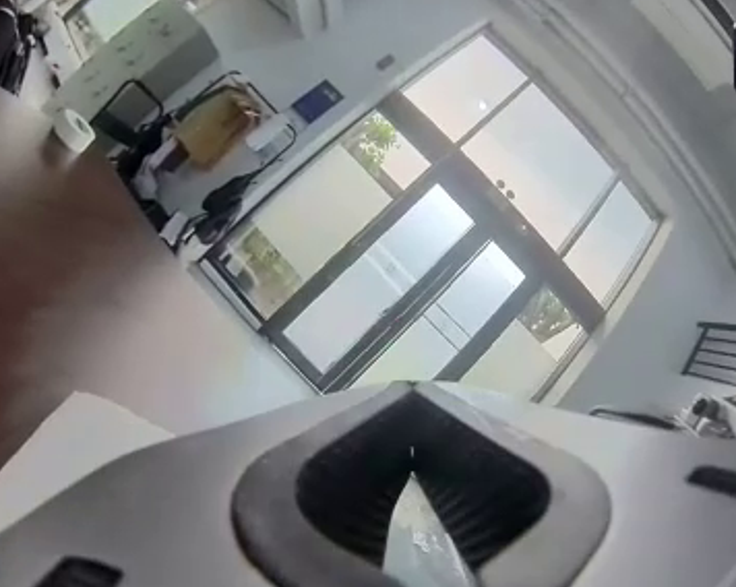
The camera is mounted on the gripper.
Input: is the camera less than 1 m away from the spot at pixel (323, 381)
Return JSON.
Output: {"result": false}
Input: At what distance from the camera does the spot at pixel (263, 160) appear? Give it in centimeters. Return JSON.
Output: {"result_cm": 266.3}
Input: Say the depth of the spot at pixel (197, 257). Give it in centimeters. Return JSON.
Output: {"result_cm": 290.4}
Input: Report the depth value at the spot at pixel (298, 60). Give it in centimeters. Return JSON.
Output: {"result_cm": 263.5}
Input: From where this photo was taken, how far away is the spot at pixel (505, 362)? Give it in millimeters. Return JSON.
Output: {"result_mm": 3161}
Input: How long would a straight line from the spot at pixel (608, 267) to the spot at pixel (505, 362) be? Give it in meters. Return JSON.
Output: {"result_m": 1.731}
